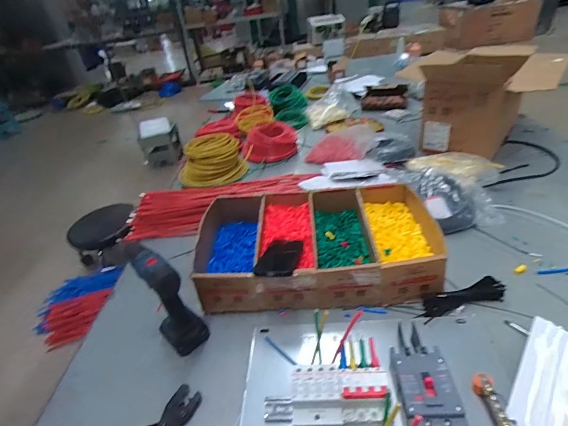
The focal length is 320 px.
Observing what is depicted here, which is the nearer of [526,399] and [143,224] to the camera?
[526,399]

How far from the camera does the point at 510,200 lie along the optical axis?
35.91 inches

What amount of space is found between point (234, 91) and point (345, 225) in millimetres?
1913

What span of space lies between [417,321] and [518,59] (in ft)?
3.88

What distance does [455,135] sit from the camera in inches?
44.51

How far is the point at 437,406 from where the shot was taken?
43.3 cm

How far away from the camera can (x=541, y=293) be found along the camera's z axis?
660mm

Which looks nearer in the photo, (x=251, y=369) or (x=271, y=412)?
(x=271, y=412)

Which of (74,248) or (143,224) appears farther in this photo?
(74,248)

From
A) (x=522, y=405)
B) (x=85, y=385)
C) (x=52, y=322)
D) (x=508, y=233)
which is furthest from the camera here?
(x=52, y=322)

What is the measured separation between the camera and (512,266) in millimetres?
729

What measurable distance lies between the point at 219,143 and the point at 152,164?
1.41 metres

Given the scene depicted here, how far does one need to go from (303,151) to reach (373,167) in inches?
13.16

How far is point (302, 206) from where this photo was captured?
859 mm

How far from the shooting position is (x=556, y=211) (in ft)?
2.85

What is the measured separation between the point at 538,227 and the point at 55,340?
60.77 inches

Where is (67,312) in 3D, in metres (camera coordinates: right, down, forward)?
(-0.780, 0.359, 1.163)

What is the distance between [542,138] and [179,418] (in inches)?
57.75

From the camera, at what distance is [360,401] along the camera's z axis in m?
0.47

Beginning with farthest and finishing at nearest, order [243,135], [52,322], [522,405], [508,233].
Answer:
[243,135]
[52,322]
[508,233]
[522,405]

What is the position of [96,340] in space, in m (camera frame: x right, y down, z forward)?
(-0.376, 0.255, 0.649)

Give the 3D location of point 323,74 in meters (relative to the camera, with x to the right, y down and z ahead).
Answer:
(0.309, -1.086, 2.533)

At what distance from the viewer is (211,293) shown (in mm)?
680
